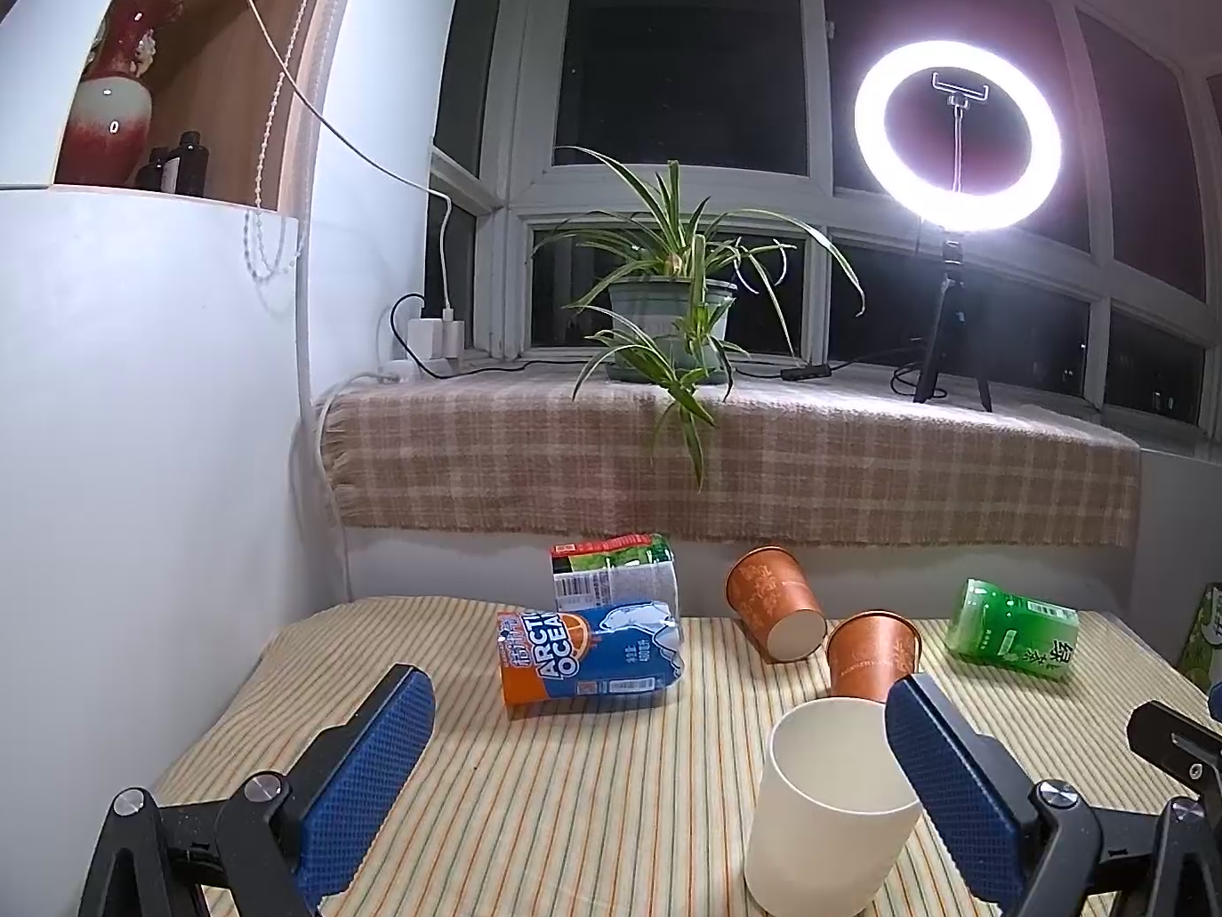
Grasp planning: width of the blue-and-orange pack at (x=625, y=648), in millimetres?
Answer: Close to 57 millimetres.
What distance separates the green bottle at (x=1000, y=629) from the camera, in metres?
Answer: It's 0.386 metres away.
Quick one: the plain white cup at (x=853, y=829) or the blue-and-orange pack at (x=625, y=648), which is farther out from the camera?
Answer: That would be the blue-and-orange pack.
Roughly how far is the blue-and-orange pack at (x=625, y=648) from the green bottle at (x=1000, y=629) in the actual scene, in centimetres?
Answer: It's about 31.1 centimetres.
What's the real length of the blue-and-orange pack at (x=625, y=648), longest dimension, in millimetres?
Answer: About 118 millimetres, I think.
